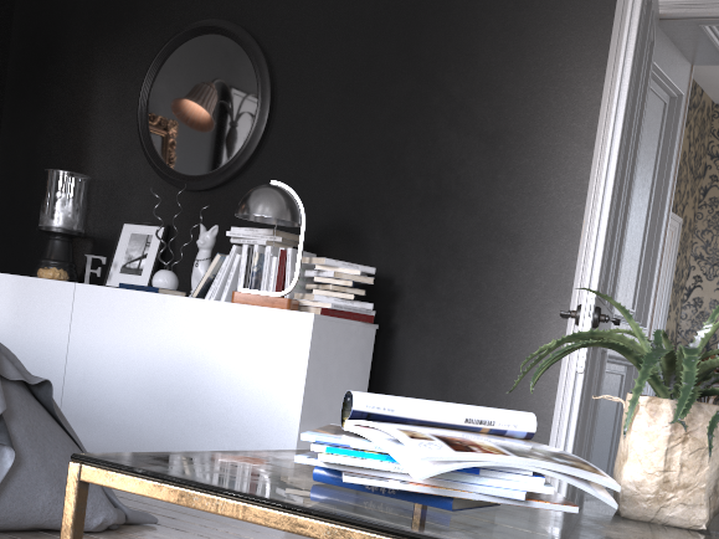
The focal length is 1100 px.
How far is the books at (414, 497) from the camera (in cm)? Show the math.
Edges: (312, 474), (477, 508)
Actual size ≈ 24.9 cm
Size in pixels = √((477 - 312)² + (508 - 474)²) = 168 px
Depth = focal length · actual size / size in pixels = 1100 · 24.9 / 168 = 163.0 cm
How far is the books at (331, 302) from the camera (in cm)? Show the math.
Edges: (298, 295), (374, 306)
Actual size ≈ 36.8 cm
Size in pixels = √((374 - 298)² + (306 - 295)²) = 77 px
Depth = focal length · actual size / size in pixels = 1100 · 36.8 / 77 = 525.7 cm
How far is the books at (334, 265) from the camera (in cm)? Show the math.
Edges: (302, 261), (375, 273)
Actual size ≈ 35.6 cm
Size in pixels = √((375 - 302)² + (273 - 261)²) = 74 px
Depth = focal length · actual size / size in pixels = 1100 · 35.6 / 74 = 529.2 cm
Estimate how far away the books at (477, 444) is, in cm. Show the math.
Edges: (343, 427), (592, 464)
Actual size ≈ 36.2 cm
Size in pixels = √((592 - 343)² + (464 - 427)²) = 252 px
Depth = focal length · actual size / size in pixels = 1100 · 36.2 / 252 = 158.0 cm
